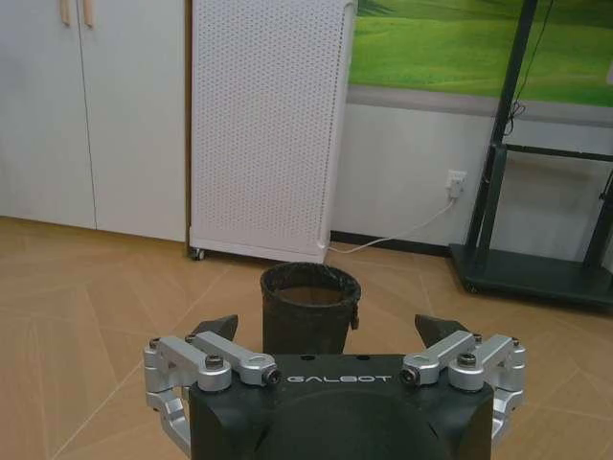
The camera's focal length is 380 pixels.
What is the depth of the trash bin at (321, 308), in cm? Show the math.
Real span ~ 20.6 cm
Opposite edges: (262, 308), (357, 308)
Apparent span = 357 - 262 = 95 px
Distance from the camera = focal length * real span / apparent span = 380 * 20.6 / 95 = 82.4 cm
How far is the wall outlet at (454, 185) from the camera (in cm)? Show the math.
Real span ~ 13.0 cm
Opposite edges: (453, 198), (457, 170)
Apparent span = sqrt((457 - 453)**2 + (198 - 170)**2) = 28 px
Distance from the camera = focal length * real span / apparent span = 380 * 13.0 / 28 = 176.4 cm
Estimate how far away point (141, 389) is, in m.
0.815
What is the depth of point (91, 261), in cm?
145.8
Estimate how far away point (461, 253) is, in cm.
171.2
